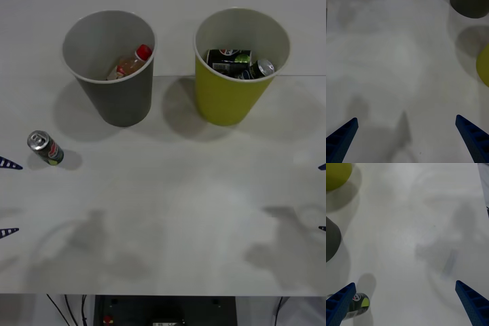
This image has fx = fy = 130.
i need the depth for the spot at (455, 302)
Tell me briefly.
The depth is 29.8 cm.
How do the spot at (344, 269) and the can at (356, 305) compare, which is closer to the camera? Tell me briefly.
Should be the can at (356, 305).
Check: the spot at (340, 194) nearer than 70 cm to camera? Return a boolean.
True
